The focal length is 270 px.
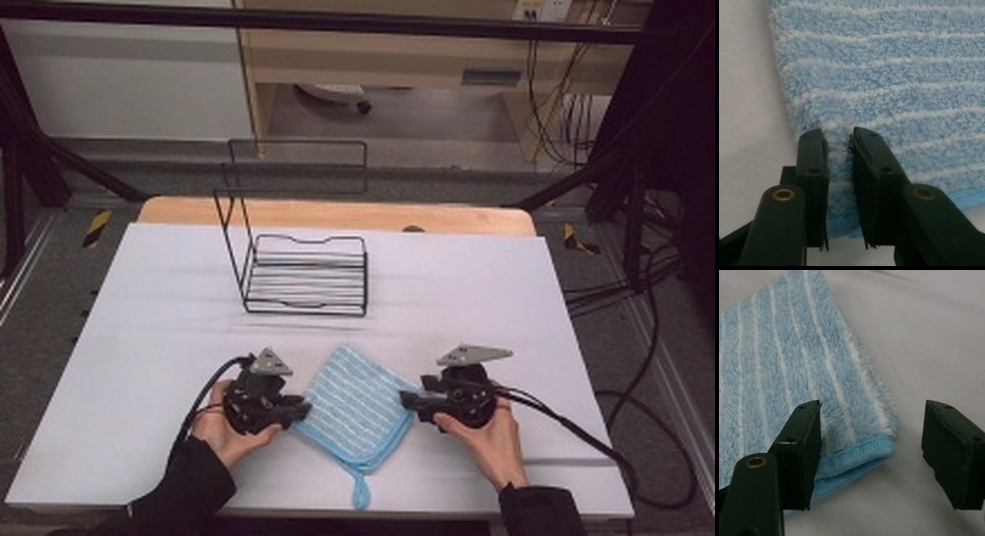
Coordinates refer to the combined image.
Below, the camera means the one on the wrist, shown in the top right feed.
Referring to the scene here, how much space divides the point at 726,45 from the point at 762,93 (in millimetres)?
32

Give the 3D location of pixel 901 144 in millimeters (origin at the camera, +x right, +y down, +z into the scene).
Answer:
(21, 5, 122)

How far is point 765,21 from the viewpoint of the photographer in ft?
0.455

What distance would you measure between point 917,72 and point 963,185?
0.060 meters

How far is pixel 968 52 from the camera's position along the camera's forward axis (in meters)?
0.169

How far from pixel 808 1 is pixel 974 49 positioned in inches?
3.99

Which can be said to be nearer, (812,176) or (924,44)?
(812,176)

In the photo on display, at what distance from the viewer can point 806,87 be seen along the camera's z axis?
10.7 centimetres

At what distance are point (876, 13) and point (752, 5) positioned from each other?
0.224ft

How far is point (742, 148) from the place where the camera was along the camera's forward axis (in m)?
0.111

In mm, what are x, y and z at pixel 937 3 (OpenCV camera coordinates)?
(50, -78, 173)

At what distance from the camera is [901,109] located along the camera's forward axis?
13.1 centimetres

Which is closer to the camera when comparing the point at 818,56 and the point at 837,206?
the point at 837,206

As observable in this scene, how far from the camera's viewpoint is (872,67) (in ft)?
0.453

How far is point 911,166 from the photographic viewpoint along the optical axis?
119 millimetres

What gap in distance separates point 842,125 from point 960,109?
0.227 feet

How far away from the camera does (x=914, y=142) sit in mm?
126

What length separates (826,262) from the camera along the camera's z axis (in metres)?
0.104

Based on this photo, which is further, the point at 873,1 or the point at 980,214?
the point at 873,1

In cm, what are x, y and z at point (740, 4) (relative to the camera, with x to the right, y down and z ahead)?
(-6.0, -7.0, 13.9)

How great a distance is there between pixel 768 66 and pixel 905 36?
0.255 ft

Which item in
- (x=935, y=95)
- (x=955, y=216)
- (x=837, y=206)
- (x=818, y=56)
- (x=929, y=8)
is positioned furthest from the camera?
(x=929, y=8)

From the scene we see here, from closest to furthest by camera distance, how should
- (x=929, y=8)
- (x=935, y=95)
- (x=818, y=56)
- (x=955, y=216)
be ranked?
(x=955, y=216) → (x=818, y=56) → (x=935, y=95) → (x=929, y=8)
